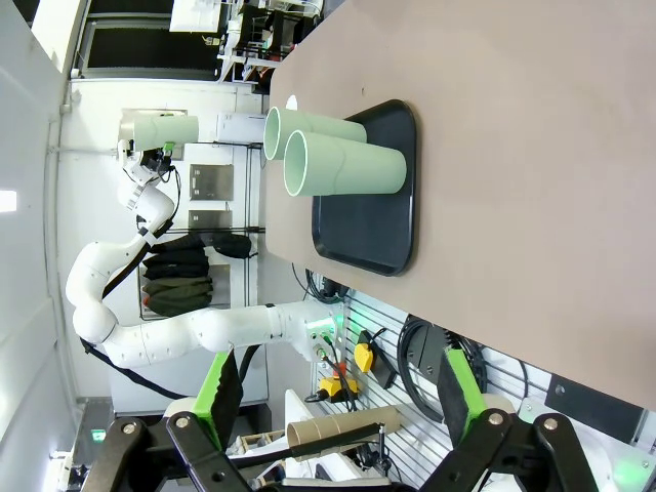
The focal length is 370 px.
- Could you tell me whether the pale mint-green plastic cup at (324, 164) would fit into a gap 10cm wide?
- yes
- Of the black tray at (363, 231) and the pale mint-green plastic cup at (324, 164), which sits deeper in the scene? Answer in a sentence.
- Between the black tray at (363, 231) and the pale mint-green plastic cup at (324, 164), the one lying at greater depth is the black tray.
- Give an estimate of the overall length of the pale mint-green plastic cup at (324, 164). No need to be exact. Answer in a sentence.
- Based on the photo, the length of the pale mint-green plastic cup at (324, 164) is estimated at 17cm.
